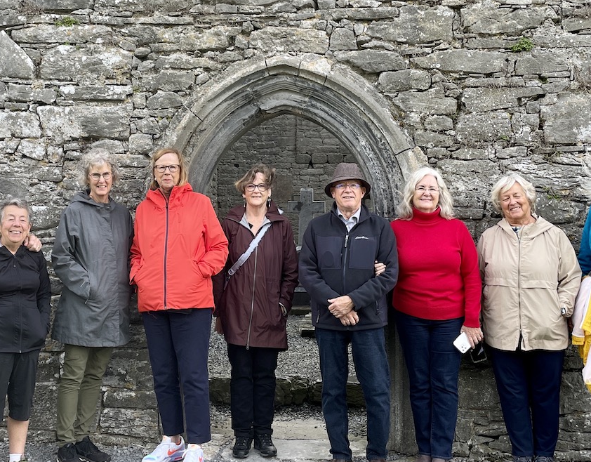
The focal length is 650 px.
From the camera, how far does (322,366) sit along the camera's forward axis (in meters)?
4.02

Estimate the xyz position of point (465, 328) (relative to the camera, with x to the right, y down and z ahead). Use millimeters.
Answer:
(1019, 586, 3924)

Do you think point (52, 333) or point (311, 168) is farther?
point (311, 168)

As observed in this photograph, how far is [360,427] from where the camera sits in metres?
5.29

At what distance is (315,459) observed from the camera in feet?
13.9

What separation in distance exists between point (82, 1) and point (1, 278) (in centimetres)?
208

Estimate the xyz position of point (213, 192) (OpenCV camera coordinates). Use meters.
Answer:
(-1.67, -0.77, 13.27)

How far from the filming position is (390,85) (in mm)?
4446

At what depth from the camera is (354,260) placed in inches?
152

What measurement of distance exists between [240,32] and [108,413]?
2.77m

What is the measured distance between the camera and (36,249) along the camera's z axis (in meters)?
3.70

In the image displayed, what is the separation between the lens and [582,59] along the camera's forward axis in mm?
4377

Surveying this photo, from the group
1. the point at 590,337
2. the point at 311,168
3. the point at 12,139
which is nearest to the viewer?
the point at 590,337

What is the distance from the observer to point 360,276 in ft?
12.6

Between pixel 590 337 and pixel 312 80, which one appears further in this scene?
pixel 312 80

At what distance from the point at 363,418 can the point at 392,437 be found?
1.28 m

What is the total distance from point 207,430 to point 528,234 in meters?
2.27

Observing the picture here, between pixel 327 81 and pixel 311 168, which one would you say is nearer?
pixel 327 81

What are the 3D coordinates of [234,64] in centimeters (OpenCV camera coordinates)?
(-42, -113, 448)

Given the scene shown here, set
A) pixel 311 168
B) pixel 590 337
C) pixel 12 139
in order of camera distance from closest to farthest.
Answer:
pixel 590 337 < pixel 12 139 < pixel 311 168

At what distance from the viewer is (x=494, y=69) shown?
14.5 feet

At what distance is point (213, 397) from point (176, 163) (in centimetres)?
277

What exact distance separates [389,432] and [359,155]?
190 cm
